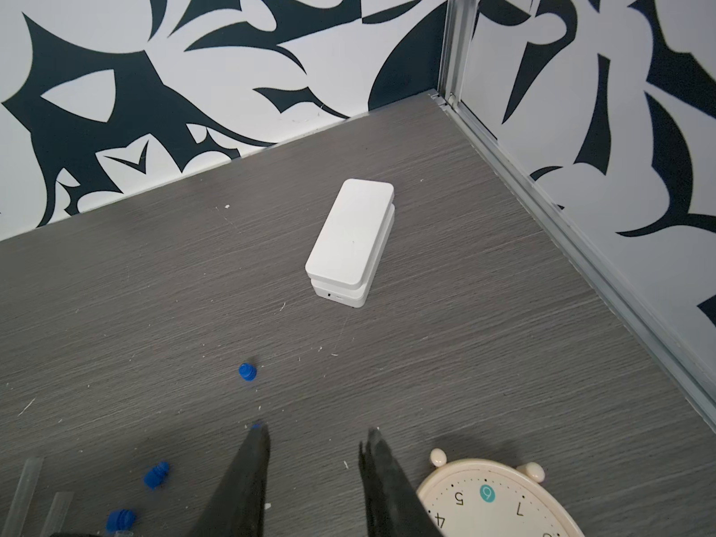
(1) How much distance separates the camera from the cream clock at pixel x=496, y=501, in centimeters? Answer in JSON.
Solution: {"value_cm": 23.6}
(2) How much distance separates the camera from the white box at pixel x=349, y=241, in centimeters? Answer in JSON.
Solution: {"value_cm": 34.4}
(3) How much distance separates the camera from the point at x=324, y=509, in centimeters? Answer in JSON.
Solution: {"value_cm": 26.4}
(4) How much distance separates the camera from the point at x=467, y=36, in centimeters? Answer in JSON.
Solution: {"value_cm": 51.6}
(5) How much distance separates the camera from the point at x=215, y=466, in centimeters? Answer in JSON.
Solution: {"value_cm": 28.7}
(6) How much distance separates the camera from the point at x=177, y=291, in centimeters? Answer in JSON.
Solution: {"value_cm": 40.4}
